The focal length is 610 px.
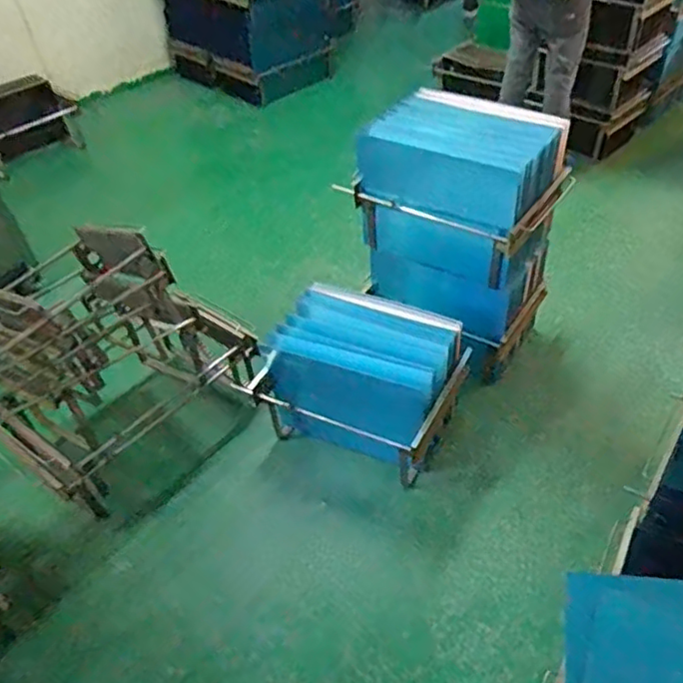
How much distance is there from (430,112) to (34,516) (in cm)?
157.5

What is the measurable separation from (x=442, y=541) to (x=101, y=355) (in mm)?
1038

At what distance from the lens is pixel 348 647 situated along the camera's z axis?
4.709 feet

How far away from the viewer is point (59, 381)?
1.58 meters

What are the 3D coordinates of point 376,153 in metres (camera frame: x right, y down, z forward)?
(0.112, -0.561, 1.895)

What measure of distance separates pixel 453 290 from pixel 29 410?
1.30m

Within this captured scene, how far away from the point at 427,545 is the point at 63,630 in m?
0.96

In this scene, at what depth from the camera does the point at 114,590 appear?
159.2 cm

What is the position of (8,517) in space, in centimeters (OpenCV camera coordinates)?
(-87.3, 46.8, 164.8)

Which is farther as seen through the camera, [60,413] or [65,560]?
[60,413]

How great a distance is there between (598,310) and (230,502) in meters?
1.58

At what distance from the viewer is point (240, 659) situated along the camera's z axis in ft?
4.71

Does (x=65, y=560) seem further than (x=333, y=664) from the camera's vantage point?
Yes

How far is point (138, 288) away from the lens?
5.469 feet

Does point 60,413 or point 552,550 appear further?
point 60,413

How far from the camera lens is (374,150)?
189.2 centimetres

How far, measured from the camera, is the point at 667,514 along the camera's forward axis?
4.638ft

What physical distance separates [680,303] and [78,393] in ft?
7.21

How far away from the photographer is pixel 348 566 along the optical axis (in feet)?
5.41

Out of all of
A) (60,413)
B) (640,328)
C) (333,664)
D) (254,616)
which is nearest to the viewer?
(333,664)

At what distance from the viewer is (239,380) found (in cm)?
190.7

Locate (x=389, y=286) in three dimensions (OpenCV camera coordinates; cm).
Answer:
(17.1, -18.8, 213.1)

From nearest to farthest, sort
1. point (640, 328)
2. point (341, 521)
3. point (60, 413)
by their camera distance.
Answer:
point (341, 521), point (60, 413), point (640, 328)
